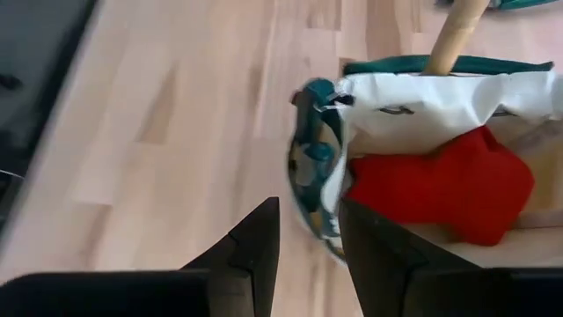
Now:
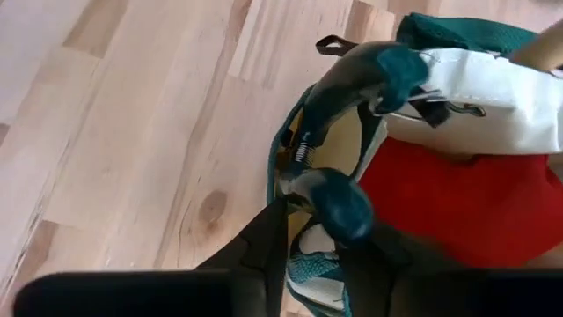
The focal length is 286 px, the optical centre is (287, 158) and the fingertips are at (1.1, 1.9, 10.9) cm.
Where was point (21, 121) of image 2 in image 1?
[117, 200]
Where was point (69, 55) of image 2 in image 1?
[141, 147]
